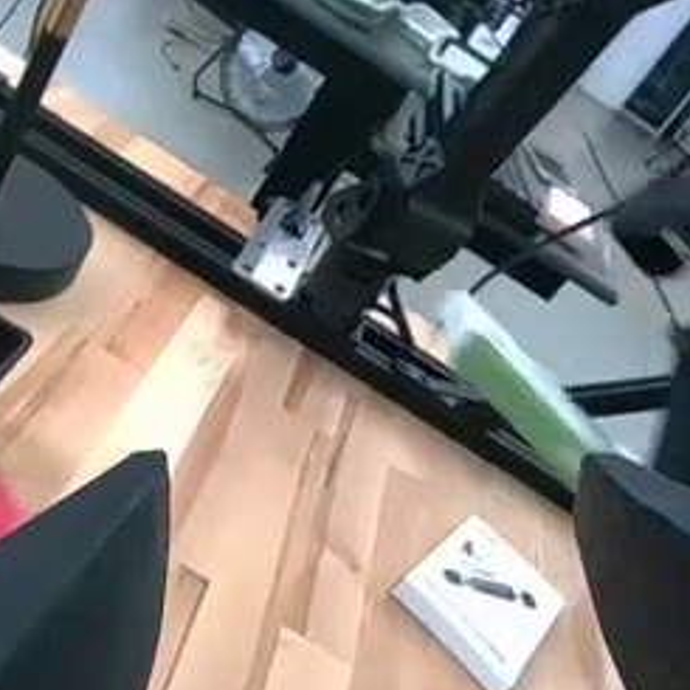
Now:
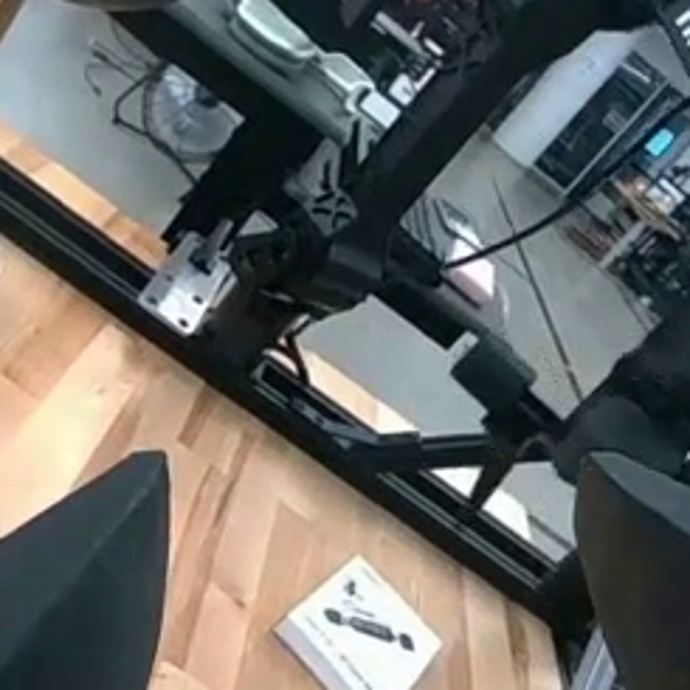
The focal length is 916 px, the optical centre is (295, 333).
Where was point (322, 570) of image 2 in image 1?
[437, 531]
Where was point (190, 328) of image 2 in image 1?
[286, 293]
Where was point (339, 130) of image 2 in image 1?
[423, 83]
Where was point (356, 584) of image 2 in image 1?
[473, 543]
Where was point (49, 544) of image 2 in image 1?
on the gripper
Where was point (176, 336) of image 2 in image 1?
[273, 302]
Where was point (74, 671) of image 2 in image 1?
on the gripper
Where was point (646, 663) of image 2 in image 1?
on the gripper
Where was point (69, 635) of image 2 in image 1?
on the gripper
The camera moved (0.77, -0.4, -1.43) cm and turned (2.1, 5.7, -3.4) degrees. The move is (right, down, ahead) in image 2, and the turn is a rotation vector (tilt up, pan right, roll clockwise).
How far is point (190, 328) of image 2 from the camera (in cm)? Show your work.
Match in image 1: (286, 293)
Lens distortion: small
Corrected for the turn = (286, 293) rotated by (-2.1, -5.7, 3.4) degrees = (196, 323)
Disparity in x = 196 - 190 = 6 px, too small to triangulate
Estimated depth ~ 84.2 cm
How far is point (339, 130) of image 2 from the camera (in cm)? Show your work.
Match in image 1: (423, 83)
Lens distortion: small
Corrected for the turn = (423, 83) rotated by (-2.1, -5.7, 3.4) degrees = (344, 126)
Disparity in x = 344 - 339 = 5 px, too small to triangulate
Estimated depth ~ 126.5 cm
